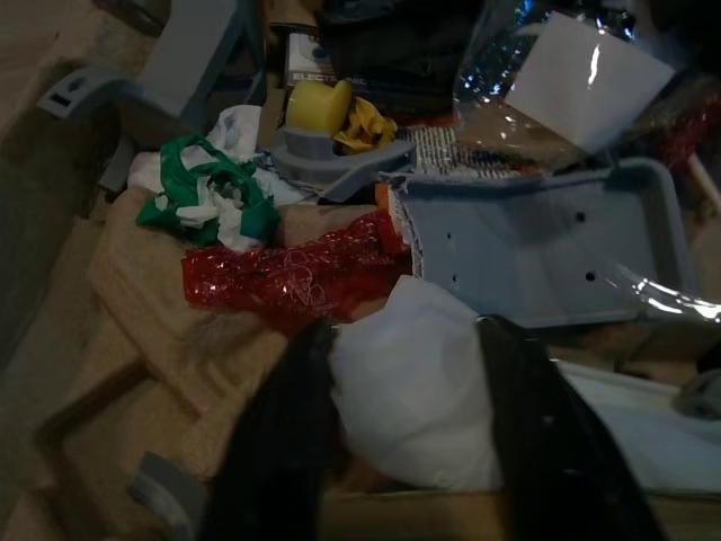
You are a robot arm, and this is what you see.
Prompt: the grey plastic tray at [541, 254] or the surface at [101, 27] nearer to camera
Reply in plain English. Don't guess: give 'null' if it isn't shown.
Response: Going with the grey plastic tray at [541, 254].

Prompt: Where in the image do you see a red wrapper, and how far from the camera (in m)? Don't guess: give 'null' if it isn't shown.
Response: [288, 276], 0.142 m

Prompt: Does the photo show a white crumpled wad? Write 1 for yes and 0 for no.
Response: 1

